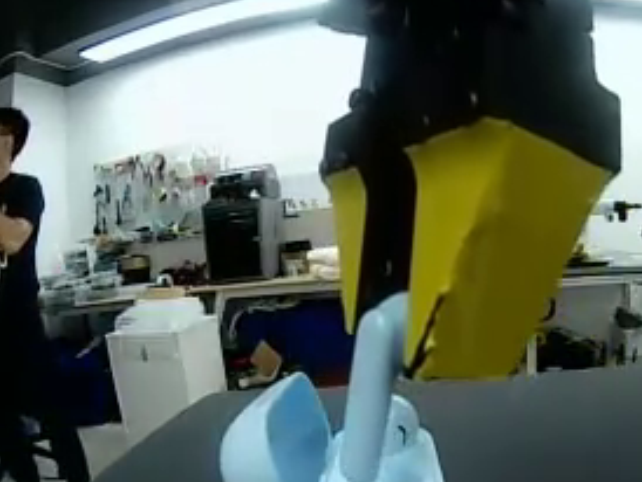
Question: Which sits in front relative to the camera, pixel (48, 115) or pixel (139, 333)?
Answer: Pixel (139, 333).

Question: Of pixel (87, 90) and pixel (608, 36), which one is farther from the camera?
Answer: Pixel (87, 90) is the farther one.

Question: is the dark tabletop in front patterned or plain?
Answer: it looks plain, with no visible pattern.

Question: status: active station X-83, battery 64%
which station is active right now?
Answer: the active station is X-83.

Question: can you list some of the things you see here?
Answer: a gripper, a light blue object, a person, a workbench, tools on the wall

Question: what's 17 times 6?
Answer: 102

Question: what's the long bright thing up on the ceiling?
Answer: it's a ceiling light.

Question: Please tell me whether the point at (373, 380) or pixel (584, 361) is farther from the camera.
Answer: pixel (584, 361)

